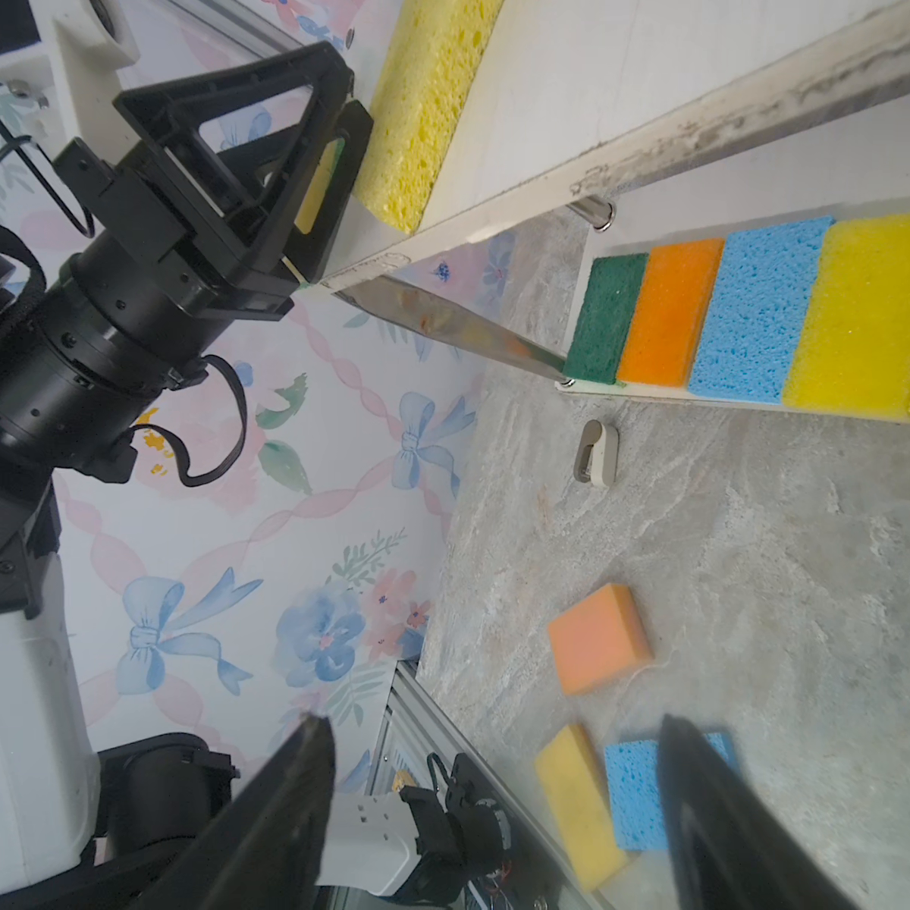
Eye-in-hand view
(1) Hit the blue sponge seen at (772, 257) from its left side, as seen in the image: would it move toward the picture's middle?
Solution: No.
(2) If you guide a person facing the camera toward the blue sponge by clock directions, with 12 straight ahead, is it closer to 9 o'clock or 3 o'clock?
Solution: 9 o'clock.
